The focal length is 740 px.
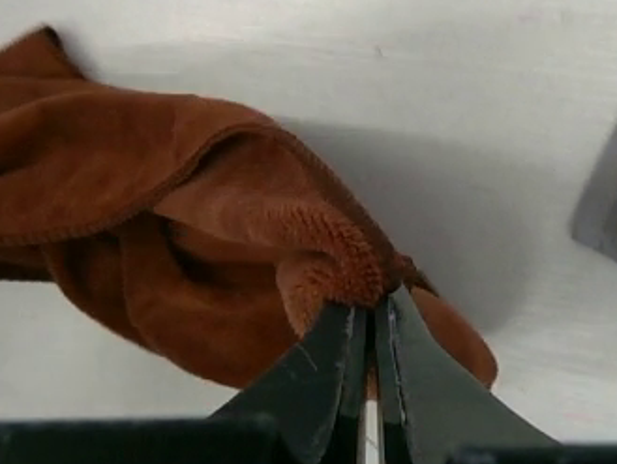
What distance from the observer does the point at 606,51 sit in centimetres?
31.5

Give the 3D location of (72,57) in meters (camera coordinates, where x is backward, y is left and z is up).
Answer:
(-0.424, 0.132, 0.098)

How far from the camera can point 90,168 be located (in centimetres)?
32.2

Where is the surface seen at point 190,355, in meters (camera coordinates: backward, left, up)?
(-0.311, 0.048, -0.051)

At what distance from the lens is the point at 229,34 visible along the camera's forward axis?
15.16 inches

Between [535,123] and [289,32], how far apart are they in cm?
13.1

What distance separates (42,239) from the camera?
1.009 ft

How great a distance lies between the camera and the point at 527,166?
0.336m

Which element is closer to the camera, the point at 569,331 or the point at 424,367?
the point at 424,367

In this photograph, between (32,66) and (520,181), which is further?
(32,66)

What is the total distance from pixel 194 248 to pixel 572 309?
0.573 feet

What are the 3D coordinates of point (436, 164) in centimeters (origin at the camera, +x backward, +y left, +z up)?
(-35.2, -6.2, 3.3)

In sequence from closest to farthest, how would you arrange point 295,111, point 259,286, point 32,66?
point 259,286 → point 295,111 → point 32,66

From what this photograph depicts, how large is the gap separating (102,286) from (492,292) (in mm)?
178

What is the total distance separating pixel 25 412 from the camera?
47.4 cm

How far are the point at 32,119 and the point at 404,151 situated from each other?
0.560 feet

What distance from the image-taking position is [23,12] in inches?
17.05

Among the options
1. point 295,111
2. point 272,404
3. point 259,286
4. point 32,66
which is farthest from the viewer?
point 32,66

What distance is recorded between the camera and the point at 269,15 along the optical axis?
0.375 metres

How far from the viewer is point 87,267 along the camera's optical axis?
1.061 ft

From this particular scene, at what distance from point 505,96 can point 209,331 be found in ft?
0.556

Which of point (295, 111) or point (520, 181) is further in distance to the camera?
point (295, 111)

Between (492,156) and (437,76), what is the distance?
4.6 centimetres
